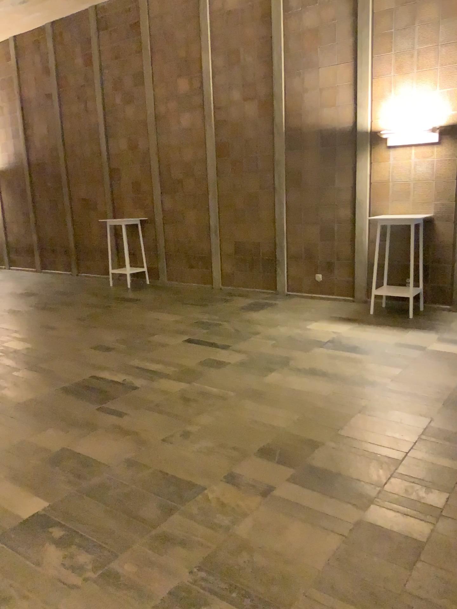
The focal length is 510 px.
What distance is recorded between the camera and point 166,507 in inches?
99.3

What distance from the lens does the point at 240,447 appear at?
10.1 feet

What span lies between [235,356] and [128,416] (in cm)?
145

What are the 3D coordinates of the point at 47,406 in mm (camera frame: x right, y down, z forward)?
(-1345, 815, 3781)

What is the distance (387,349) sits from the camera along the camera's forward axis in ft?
15.8

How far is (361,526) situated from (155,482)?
1089 mm

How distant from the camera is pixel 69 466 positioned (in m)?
2.93

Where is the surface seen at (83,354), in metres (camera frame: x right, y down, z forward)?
(-1.39, 0.55, 4.88)

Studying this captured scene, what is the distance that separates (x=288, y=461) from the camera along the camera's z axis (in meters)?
2.89

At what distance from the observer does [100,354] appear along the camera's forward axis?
4875mm

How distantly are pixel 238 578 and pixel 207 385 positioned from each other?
2132 millimetres

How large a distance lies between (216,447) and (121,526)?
0.84 meters

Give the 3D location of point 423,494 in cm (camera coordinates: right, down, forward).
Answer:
(98, 99, 254)

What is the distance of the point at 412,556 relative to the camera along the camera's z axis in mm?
2117

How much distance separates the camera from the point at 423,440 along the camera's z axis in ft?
10.0

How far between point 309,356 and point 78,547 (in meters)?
2.88

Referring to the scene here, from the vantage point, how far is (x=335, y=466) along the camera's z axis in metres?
2.83

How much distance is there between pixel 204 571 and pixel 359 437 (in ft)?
4.67
